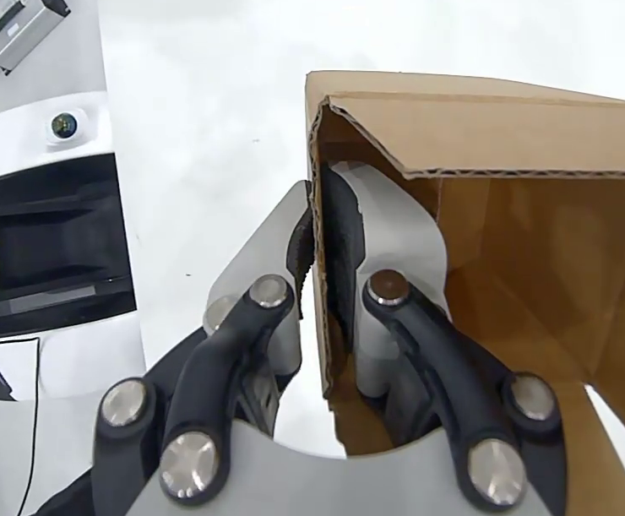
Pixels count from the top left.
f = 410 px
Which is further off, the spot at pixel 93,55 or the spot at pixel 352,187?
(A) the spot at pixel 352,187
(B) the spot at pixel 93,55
B
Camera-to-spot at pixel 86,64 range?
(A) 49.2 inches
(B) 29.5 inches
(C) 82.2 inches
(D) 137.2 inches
A
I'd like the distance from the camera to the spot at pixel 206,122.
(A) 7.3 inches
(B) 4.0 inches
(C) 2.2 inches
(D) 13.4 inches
D
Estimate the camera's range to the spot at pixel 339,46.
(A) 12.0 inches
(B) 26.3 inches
A
